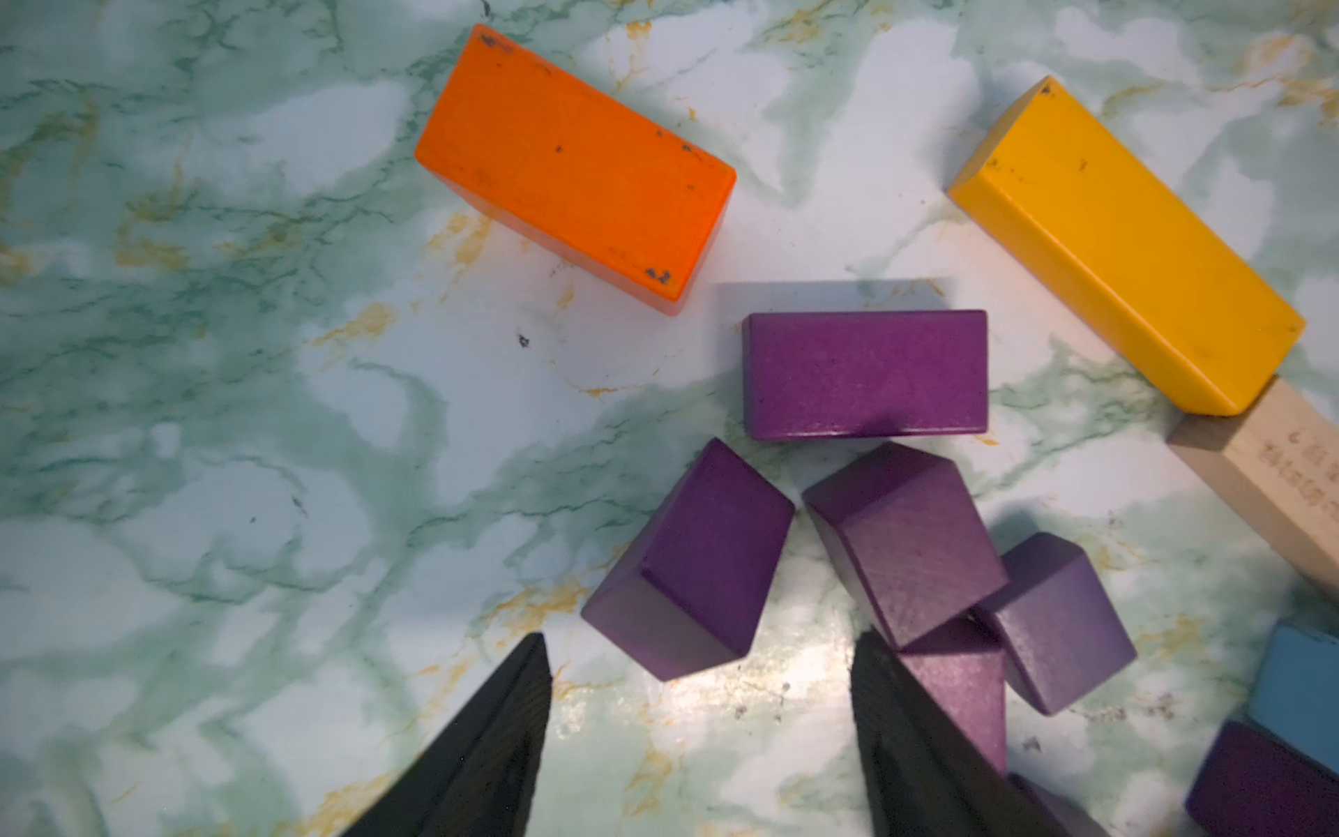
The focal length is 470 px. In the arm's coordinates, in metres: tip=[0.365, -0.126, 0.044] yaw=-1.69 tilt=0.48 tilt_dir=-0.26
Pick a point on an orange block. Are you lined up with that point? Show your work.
Orange block: pixel (551, 158)
Going straight down, the gripper lands at: (690, 642)
Error right in the picture ~ -0.028 m
Error up in the picture ~ 0.094 m
Picture right, in the arm's axes = (cos(yaw), sin(yaw)) = (cos(-1.69), sin(-1.69)) = (-0.119, -0.993)
Picture up, in the arm's axes = (-sin(yaw), cos(yaw)) = (0.993, -0.119)
Move = error right * picture right + error up * picture up = -0.028 * (-0.119, -0.993) + 0.094 * (0.993, -0.119) = (0.097, 0.017) m
Target = tip + move = (0.365, -0.126) + (0.097, 0.017) = (0.462, -0.109) m
Length of the move = sqrt(0.097**2 + 0.017**2) = 0.098 m
Lined up (within 0.02 m)? 0.098 >= 0.02, so no
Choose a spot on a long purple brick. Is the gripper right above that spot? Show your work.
Long purple brick: pixel (899, 524)
Going straight down, the gripper lands at: (690, 642)
Error right in the picture ~ 0.046 m
Error up in the picture ~ 0.024 m
Picture right, in the arm's axes = (cos(yaw), sin(yaw)) = (cos(-1.69), sin(-1.69)) = (-0.119, -0.993)
Picture up, in the arm's axes = (-sin(yaw), cos(yaw)) = (0.993, -0.119)
Move = error right * picture right + error up * picture up = 0.046 * (-0.119, -0.993) + 0.024 * (0.993, -0.119) = (0.018, -0.049) m
Target = tip + move = (0.365, -0.126) + (0.018, -0.049) = (0.383, -0.175) m
Length of the move = sqrt(0.018**2 + (-0.049)**2) = 0.052 m
Lined up (within 0.02 m)? 0.052 >= 0.02, so no
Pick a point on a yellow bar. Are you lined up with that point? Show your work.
Yellow bar: pixel (1053, 184)
Going straight down, the gripper lands at: (690, 642)
Error right in the picture ~ 0.091 m
Error up in the picture ~ 0.099 m
Picture right, in the arm's axes = (cos(yaw), sin(yaw)) = (cos(-1.69), sin(-1.69)) = (-0.119, -0.993)
Picture up, in the arm's axes = (-sin(yaw), cos(yaw)) = (0.993, -0.119)
Move = error right * picture right + error up * picture up = 0.091 * (-0.119, -0.993) + 0.099 * (0.993, -0.119) = (0.087, -0.102) m
Target = tip + move = (0.365, -0.126) + (0.087, -0.102) = (0.452, -0.228) m
Length of the move = sqrt(0.087**2 + (-0.102)**2) = 0.134 m
Lined up (within 0.02 m)? 0.134 >= 0.02, so no
